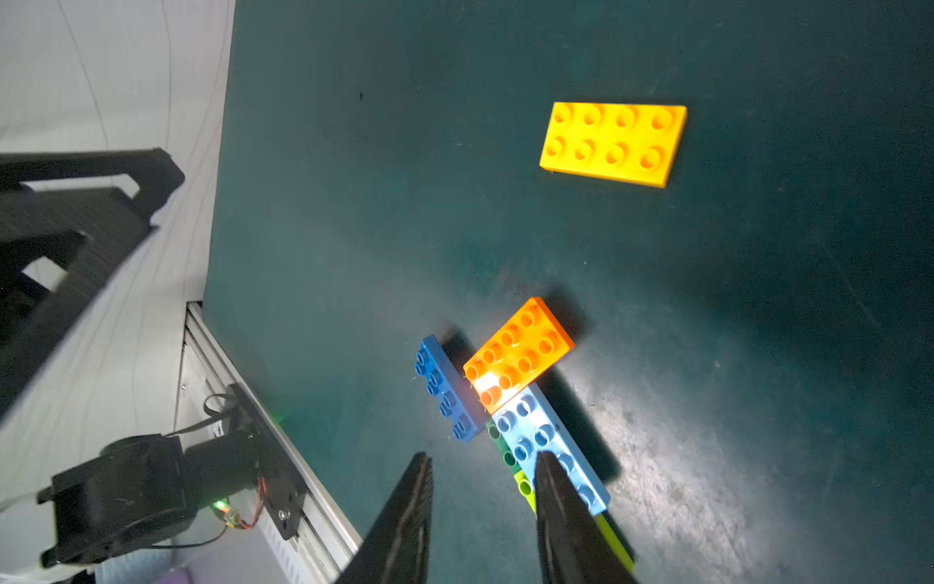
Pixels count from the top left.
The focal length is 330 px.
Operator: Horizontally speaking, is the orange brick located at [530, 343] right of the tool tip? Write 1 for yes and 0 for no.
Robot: 1
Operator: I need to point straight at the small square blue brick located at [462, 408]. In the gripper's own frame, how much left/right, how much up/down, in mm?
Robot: left: 5, down: 63
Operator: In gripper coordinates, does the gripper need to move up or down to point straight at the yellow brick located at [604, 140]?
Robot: up
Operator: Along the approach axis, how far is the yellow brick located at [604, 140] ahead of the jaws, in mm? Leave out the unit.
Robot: 118
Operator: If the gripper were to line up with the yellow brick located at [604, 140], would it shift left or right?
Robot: right
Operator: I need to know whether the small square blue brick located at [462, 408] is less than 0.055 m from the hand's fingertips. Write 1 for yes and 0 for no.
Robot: 0
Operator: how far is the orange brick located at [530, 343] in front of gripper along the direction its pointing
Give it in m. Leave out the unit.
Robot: 0.087
